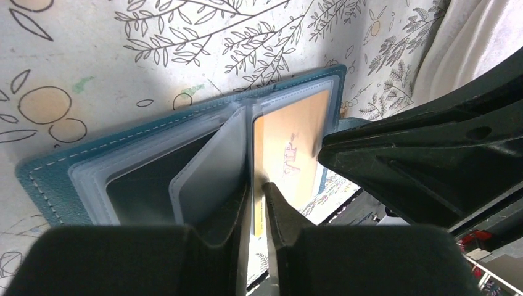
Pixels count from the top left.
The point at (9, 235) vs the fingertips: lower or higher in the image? In the image, the point at (9, 235) appears lower than the fingertips.
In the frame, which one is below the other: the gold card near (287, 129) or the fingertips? In the frame, the fingertips are below the gold card near (287, 129).
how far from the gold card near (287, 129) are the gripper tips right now About 3.4 centimeters from the gold card near (287, 129).
